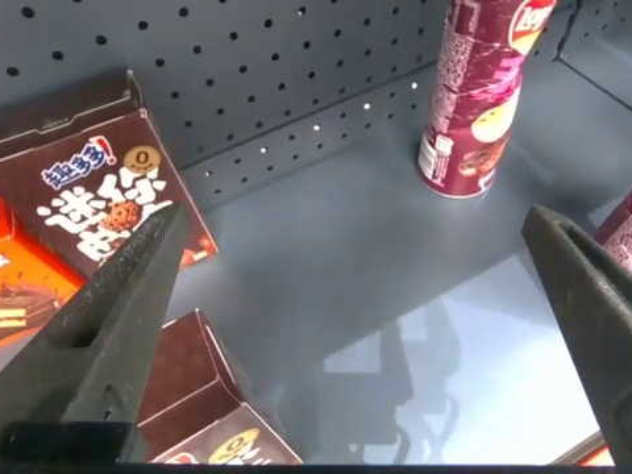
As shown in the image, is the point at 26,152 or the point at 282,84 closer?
the point at 26,152

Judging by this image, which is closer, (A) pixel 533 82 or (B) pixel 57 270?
(B) pixel 57 270

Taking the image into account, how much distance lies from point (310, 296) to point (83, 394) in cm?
25.9

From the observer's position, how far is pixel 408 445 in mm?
261

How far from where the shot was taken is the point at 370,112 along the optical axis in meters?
0.39

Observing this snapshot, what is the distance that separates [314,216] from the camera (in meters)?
0.37

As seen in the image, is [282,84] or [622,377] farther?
[282,84]

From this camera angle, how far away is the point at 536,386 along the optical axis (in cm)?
27.4

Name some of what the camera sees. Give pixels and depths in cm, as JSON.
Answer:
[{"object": "back can", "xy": [474, 105], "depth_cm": 28.3}]

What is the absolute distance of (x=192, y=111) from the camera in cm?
30.3

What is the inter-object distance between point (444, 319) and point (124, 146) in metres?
0.23

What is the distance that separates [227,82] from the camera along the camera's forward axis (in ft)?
0.98

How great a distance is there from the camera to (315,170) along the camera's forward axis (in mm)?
394

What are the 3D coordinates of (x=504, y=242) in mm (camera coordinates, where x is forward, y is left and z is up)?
(335, -146, -5)

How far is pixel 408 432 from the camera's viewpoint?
0.868 feet

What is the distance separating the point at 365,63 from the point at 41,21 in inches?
8.63

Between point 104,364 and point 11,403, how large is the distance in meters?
0.01

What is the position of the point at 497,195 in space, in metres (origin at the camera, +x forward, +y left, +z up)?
(0.359, -0.150, 0.034)
